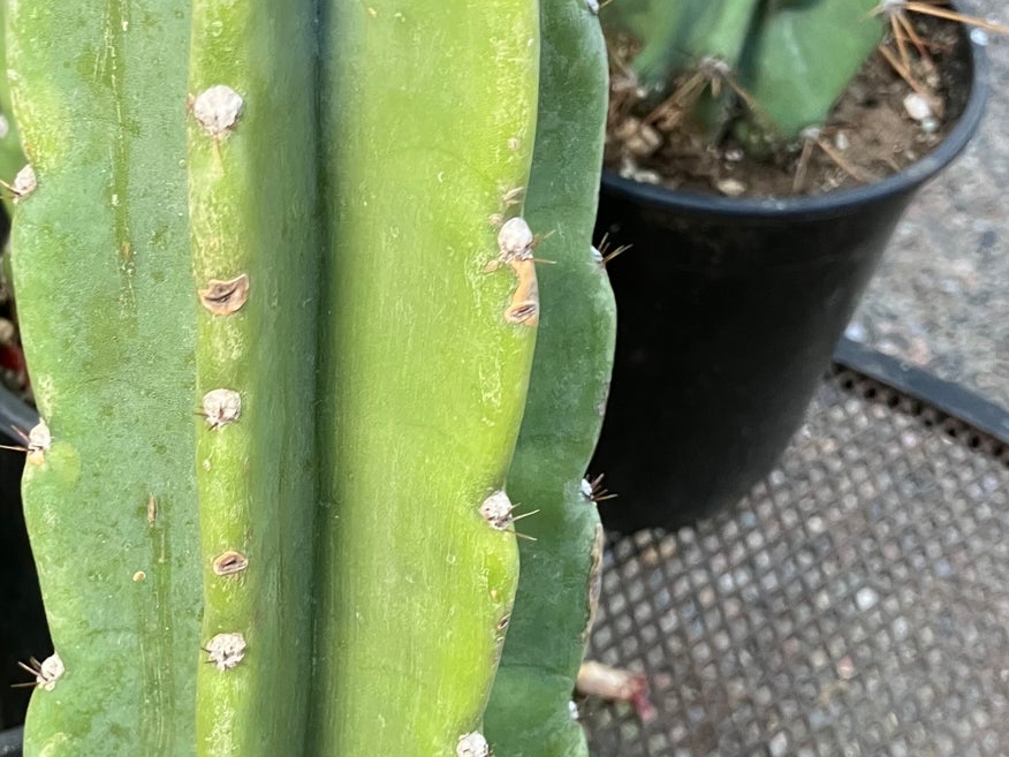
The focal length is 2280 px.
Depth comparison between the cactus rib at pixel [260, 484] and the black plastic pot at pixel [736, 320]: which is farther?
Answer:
The black plastic pot.
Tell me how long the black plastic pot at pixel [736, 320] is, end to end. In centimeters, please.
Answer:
Approximately 19 cm.
